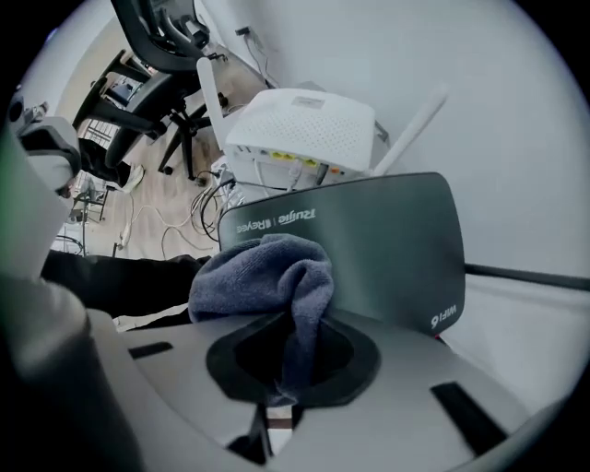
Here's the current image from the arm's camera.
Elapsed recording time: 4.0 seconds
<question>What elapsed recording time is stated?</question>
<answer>4.0 seconds</answer>
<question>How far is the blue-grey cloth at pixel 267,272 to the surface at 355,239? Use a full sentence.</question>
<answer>The straight-line distance between the blue-grey cloth at pixel 267,272 and the surface at 355,239 is 2.8 in.</answer>
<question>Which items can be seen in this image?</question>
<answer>Cloth, routers, cables, office chair, gripper</answer>
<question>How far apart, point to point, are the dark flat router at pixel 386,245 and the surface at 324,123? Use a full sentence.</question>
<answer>The vector from the dark flat router at pixel 386,245 to the surface at 324,123 has a length of 5.7 in.</answer>
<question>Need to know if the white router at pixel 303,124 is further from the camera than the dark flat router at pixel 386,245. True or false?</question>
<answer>True</answer>
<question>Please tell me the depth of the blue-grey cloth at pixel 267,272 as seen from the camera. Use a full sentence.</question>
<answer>The z-distance from the camera to the blue-grey cloth at pixel 267,272 is 3.6 in.</answer>
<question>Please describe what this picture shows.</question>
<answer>A wide-angle view shows a gripper with a blue-grey cloth at its opening, in front of networking equipment beside a pale wall, with an office chair and cables in the background.</answer>
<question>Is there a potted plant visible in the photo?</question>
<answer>No, there is no potted plant visible.</answer>
